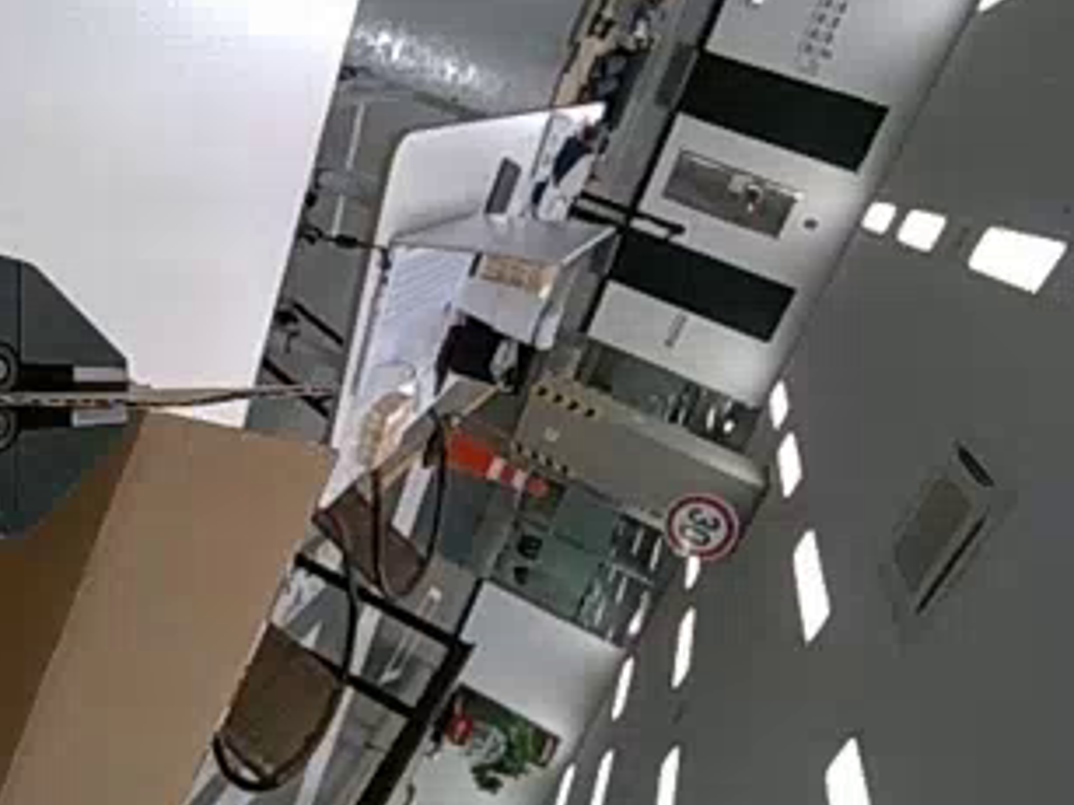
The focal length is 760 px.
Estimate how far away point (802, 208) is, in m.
9.363
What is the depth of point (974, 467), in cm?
374.5
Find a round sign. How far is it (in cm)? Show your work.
Position in the image: (701, 523)
Edge pixels: (666, 526), (739, 526)
Apparent size = 739 − 666 = 73 px
Actual size ≈ 44.6 cm
Distance = focal length × actual size / apparent size = 760 × 44.6 / 73 = 464.3 cm
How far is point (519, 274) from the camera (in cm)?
142.6
